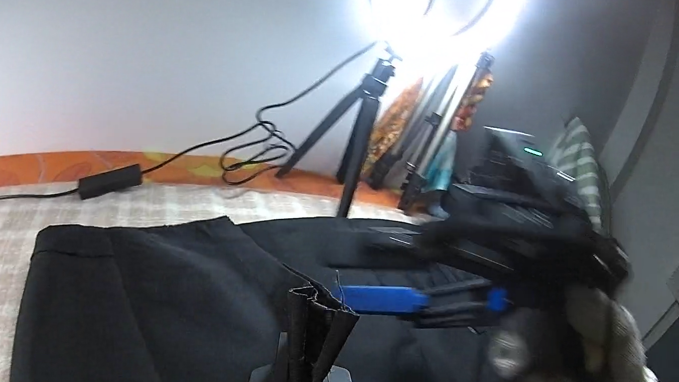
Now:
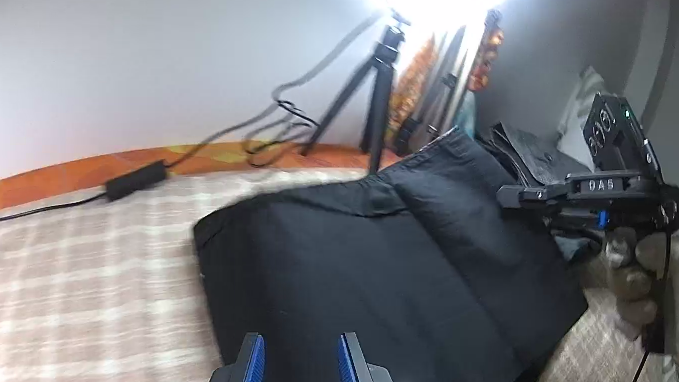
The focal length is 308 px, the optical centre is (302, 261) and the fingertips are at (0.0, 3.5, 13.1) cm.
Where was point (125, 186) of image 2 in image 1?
[98, 185]
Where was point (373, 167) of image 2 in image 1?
[346, 198]
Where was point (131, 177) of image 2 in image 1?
[105, 178]
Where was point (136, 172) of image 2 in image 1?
[111, 173]
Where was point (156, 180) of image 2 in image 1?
[129, 184]
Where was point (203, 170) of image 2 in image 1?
[177, 180]
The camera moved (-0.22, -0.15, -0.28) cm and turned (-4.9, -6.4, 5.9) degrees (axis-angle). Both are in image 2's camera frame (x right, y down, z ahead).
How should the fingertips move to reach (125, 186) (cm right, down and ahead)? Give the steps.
Same point in image 1: (98, 185)
Lens distortion: too large to triangulate
Estimated depth ≈ 25.5 cm
Right of the camera ≈ -17.1 cm
Down from the camera ≈ -7.3 cm
From the fingertips = (right, down, depth) − fingertips = (-17.1, -7.3, 25.5) − (0.0, 3.5, 13.1) = (-17.1, -10.8, 12.4) cm
Would closing now pinch that exact spot? no
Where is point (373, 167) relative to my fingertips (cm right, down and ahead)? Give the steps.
Same point in image 1: (346, 198)
Lens distortion: small
With the camera's turn undone = (346, 198) rotated by (4.9, 6.4, -5.9) degrees = (375, 162)
Shift in y = 162 − 167 = -5 px, too small to triangulate
Estimated depth ≈ 32.5 cm
Right of the camera ≈ 7.8 cm
Down from the camera ≈ -10.5 cm
From the fingertips = (right, down, depth) − fingertips = (7.8, -10.5, 32.5) − (0.0, 3.5, 13.1) = (7.8, -14.0, 19.4) cm
Would closing now pinch that exact spot? no
